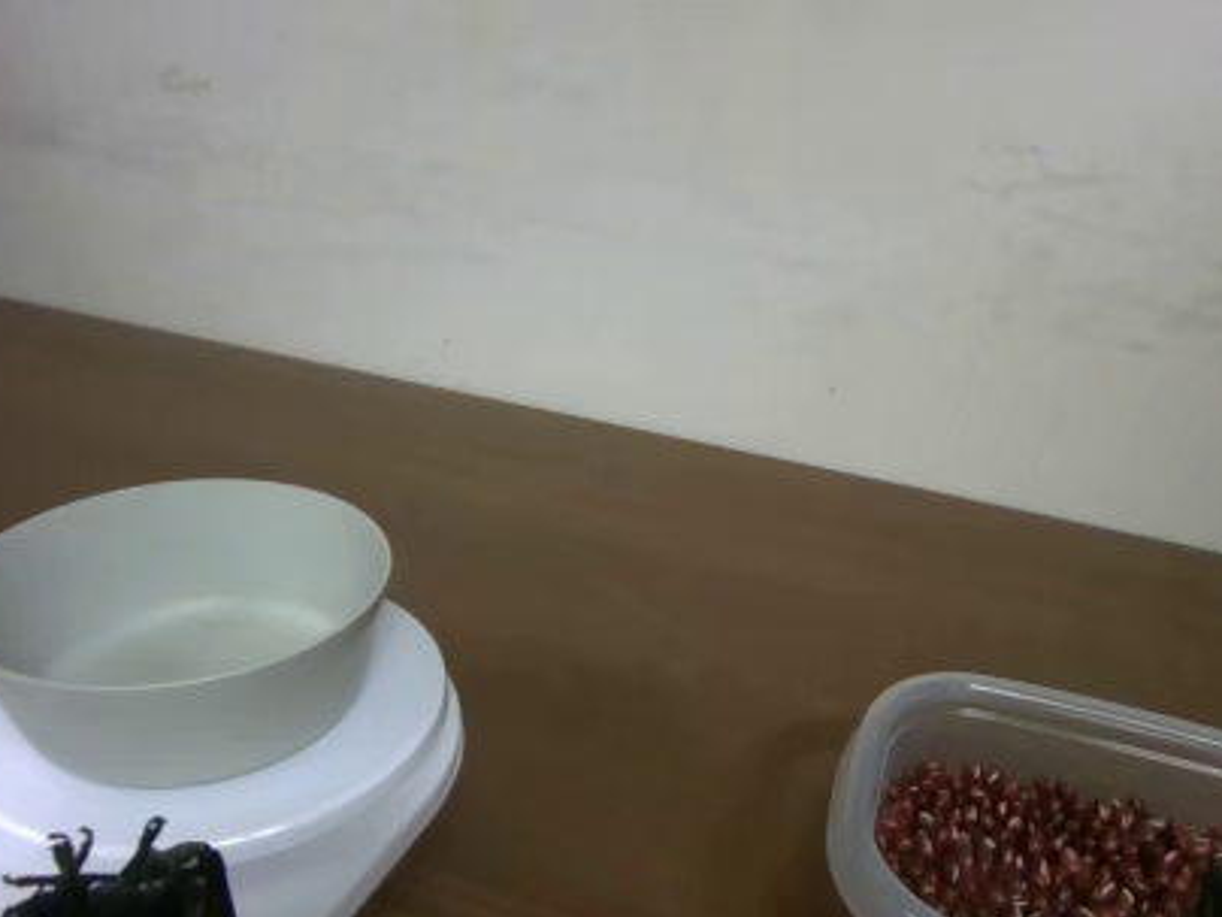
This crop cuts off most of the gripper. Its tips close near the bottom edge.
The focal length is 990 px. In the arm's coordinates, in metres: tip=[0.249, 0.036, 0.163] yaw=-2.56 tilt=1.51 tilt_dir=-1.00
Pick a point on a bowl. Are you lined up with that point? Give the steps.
Bowl: pixel (161, 615)
Where the gripper would land, going straight down: below the picture
Gap right in the picture ≈ -0.184 m
Gap up in the picture ≈ 0.223 m
Picture right, in the arm's axes = (cos(yaw), sin(yaw)) = (cos(-2.56), sin(-2.56)) = (-0.836, -0.549)
Picture up, in the arm's axes = (-sin(yaw), cos(yaw)) = (0.549, -0.836)
Move = gap right × picture right + gap up × picture up = -0.184 × (-0.836, -0.549) + 0.223 × (0.549, -0.836) = (0.276, -0.085) m
Target = tip + move = (0.249, 0.036) + (0.276, -0.085) = (0.525, -0.049) m
Distance to move = √(0.276² + (-0.085)²) = 0.289 m
Lined up (within 0.02 m)? 0.289 ≥ 0.02, so no
